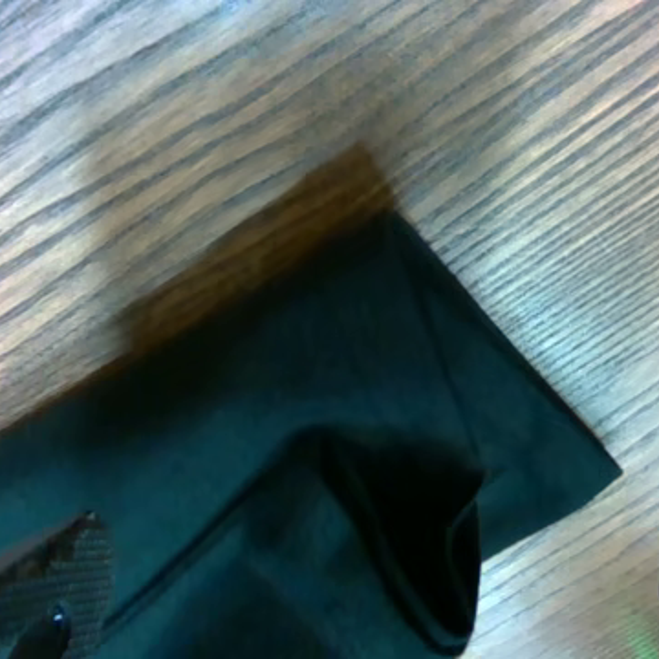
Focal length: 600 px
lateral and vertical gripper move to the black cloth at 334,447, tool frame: left by 0.016 meters and down by 0.033 meters
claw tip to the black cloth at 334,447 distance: 0.081 meters
